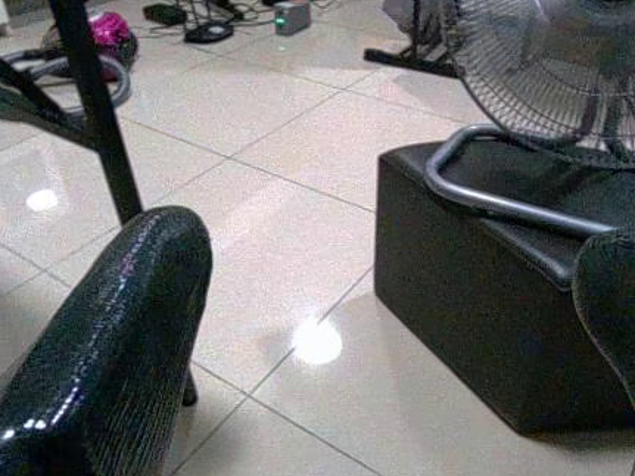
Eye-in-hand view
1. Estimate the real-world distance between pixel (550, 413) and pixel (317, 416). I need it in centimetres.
34.1
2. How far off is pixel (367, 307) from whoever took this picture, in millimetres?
1091
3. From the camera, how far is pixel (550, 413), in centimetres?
84.0
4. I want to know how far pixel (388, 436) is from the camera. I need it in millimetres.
893
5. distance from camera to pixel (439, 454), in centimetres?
86.9
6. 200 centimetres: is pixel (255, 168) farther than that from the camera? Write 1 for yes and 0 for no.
0
